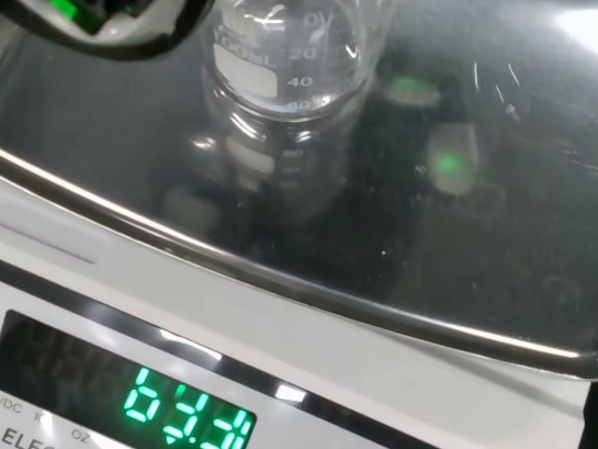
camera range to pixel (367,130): 188 mm
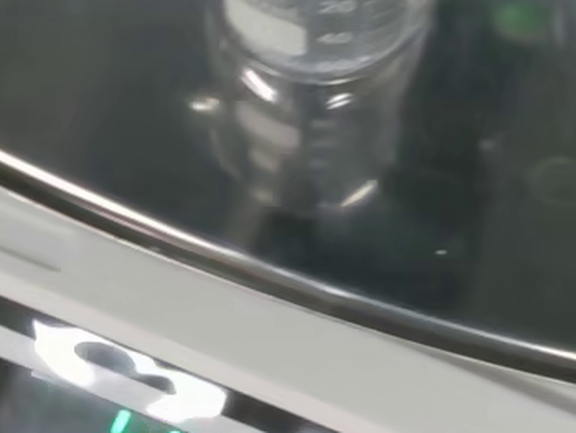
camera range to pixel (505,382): 213 mm
